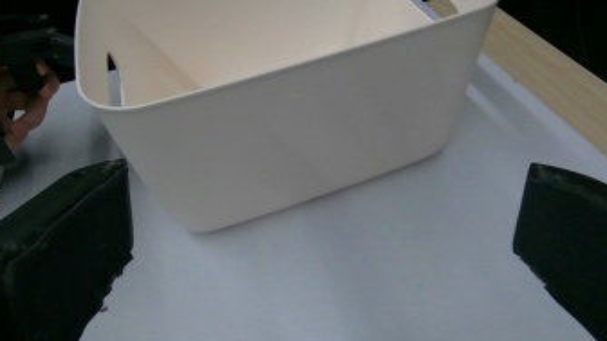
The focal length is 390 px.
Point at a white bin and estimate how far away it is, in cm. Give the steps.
Pixel: (295, 74)
Opposite edges: (99, 117), (495, 4)
Span in the image = √((495 - 99)² + (117 - 4)²) = 412 px
Real span ≈ 22.8 cm
Depth = focal length · real span / span in the image = 390 · 22.8 / 412 = 21.6 cm
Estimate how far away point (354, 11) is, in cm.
40.0
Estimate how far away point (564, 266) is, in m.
0.07
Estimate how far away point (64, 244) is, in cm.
6.5
